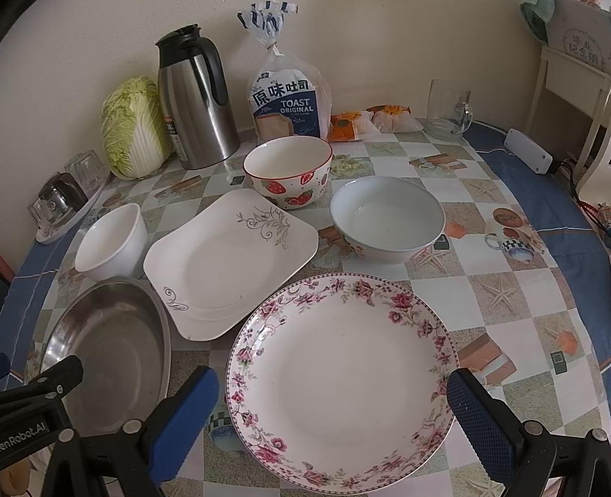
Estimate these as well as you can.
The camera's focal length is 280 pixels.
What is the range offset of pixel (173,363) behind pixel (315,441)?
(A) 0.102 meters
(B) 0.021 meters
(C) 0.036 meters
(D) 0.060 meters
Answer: D
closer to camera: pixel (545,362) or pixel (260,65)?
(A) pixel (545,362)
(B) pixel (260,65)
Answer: A
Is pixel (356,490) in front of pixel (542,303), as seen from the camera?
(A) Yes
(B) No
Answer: A
